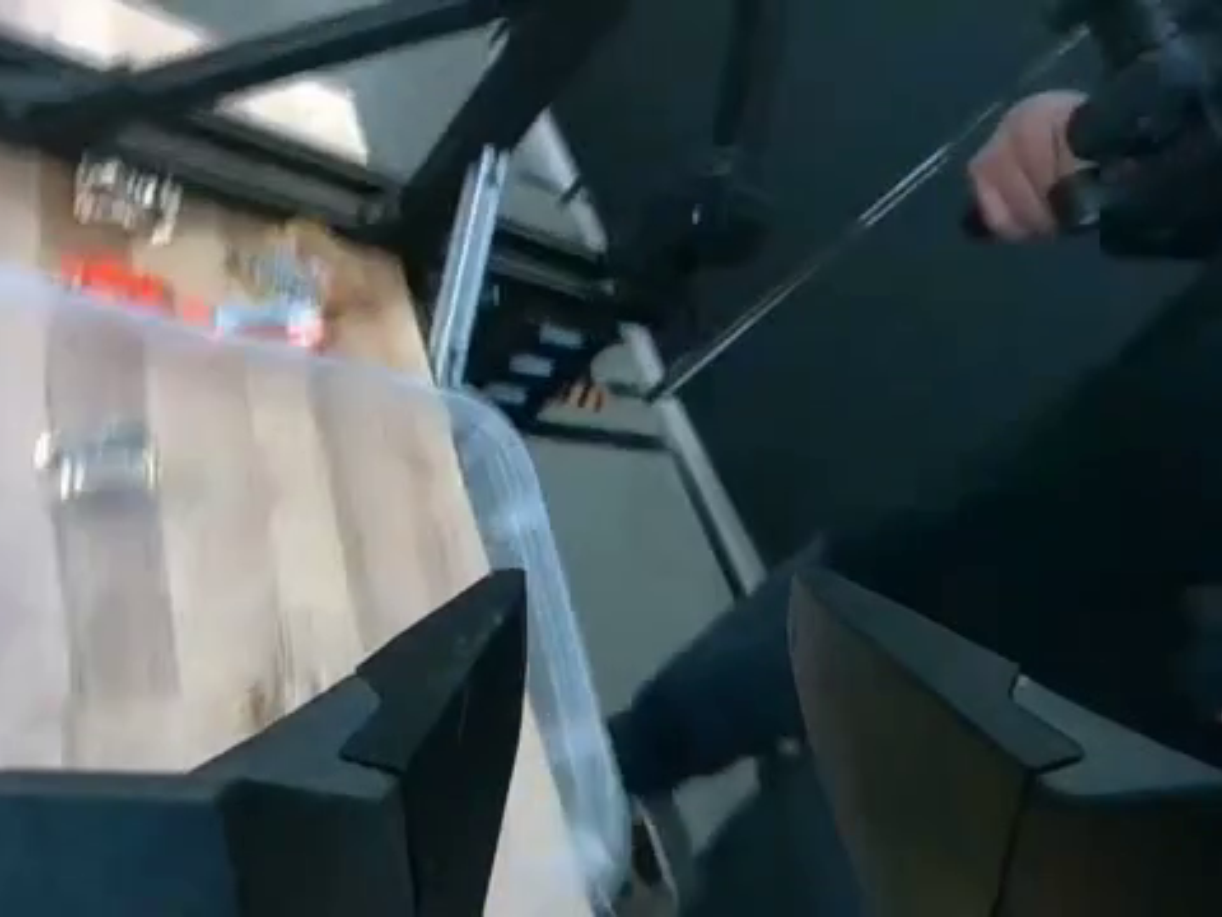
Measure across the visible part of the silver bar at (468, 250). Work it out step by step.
Actual span ≈ 15.8 cm
Edge pixels: (440, 382), (491, 148)
Span in the image = √((491 - 440)² + (382 - 148)²) = 239 px
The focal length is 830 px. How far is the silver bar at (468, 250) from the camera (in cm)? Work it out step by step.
Depth = focal length · actual span / span in the image = 830 · 15.8 / 239 = 54.9 cm
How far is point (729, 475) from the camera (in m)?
2.427
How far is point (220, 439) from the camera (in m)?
0.416
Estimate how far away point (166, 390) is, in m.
0.411
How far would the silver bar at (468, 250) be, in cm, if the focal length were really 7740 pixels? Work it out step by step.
Depth = focal length · actual span / span in the image = 7740 · 15.8 / 239 = 511.7 cm
